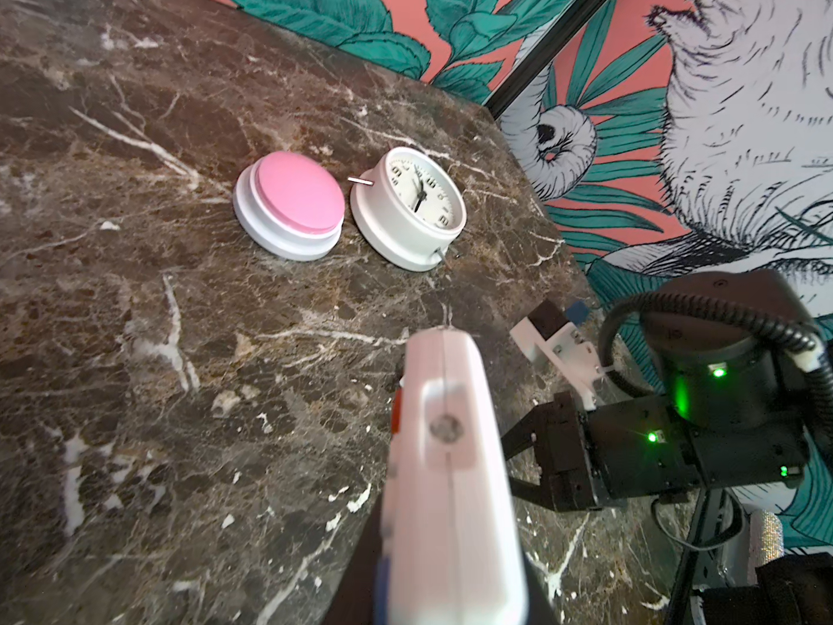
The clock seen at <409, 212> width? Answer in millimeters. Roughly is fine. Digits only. 99
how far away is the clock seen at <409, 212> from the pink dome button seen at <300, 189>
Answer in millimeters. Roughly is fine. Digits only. 94
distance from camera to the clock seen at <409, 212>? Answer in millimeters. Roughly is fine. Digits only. 353
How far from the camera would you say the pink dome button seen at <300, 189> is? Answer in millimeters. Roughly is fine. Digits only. 308
